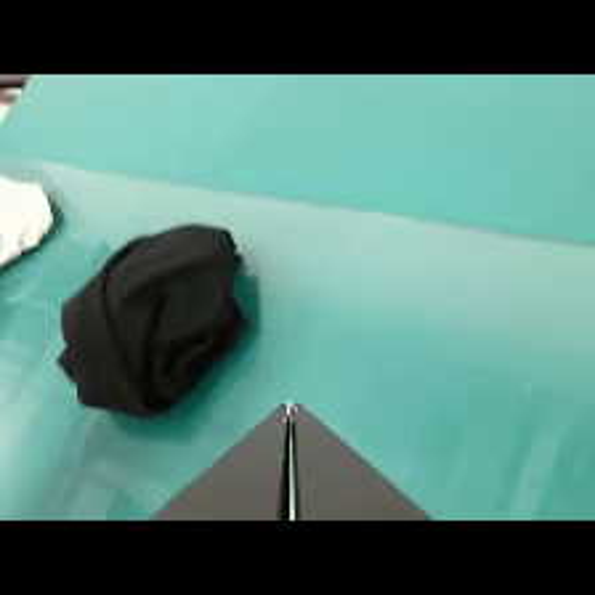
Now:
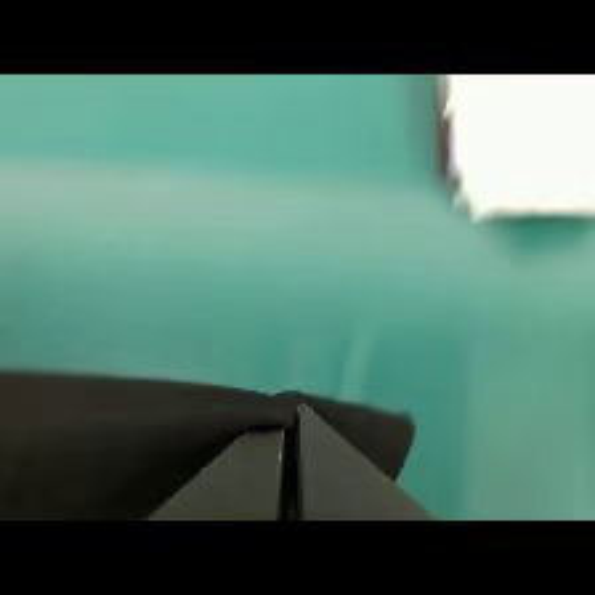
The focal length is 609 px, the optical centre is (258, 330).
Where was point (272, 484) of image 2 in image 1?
on the gripper
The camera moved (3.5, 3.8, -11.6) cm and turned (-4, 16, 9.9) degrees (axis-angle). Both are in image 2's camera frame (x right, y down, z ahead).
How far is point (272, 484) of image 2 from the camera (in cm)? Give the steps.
In image 1: it moves with the camera, so can't triangulate
Depth by eye ≈ 11.8 cm
